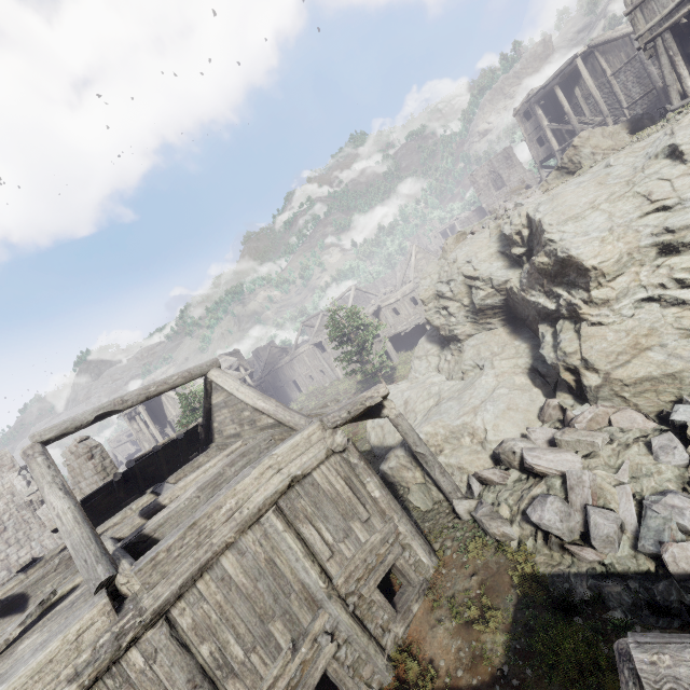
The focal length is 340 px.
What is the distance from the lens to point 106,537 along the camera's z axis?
8.79m

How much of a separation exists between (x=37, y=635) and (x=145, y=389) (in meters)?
5.88

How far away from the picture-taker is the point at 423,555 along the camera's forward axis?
28.3ft

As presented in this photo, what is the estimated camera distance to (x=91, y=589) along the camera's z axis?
5.52 metres

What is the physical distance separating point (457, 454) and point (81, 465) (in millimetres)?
14664

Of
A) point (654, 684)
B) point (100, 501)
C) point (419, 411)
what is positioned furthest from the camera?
point (419, 411)

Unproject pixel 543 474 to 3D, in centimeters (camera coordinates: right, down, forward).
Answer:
(474, 310, 823)

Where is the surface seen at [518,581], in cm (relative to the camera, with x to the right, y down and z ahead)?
(358, 490, 714)

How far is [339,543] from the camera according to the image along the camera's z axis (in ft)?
24.7

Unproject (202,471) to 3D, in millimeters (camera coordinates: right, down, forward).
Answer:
(-4296, 3810, 10375)

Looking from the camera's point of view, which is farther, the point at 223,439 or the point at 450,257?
the point at 450,257

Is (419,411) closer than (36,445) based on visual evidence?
No

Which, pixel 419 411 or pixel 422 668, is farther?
pixel 419 411

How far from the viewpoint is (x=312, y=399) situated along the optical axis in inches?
1610

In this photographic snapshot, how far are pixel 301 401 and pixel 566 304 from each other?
119ft

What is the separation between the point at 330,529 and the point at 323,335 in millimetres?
34597

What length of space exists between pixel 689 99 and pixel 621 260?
9416 millimetres

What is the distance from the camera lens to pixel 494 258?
13.6 m

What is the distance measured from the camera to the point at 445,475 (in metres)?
9.95

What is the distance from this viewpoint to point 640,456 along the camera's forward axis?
7.21 meters

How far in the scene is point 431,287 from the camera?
1689 cm

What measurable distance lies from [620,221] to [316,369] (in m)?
37.8

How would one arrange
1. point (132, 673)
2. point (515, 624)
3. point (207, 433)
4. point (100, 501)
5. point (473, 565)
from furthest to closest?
point (207, 433) > point (100, 501) > point (473, 565) > point (515, 624) > point (132, 673)
